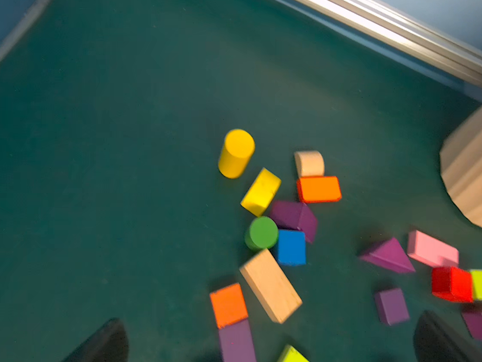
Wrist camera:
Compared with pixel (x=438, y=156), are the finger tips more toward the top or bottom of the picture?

bottom

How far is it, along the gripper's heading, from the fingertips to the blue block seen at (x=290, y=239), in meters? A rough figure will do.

0.17

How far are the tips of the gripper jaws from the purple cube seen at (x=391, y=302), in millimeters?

276

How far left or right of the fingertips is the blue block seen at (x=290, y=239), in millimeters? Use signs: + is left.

-22

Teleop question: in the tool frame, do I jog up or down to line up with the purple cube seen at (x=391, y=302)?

down

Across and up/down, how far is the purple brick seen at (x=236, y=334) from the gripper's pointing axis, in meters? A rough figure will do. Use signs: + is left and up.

[0.03, -0.17]

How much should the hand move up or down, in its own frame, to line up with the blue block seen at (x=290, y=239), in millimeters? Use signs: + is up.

-117

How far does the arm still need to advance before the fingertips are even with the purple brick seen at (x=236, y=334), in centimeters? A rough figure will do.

11

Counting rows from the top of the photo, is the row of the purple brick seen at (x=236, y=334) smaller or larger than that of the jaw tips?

larger

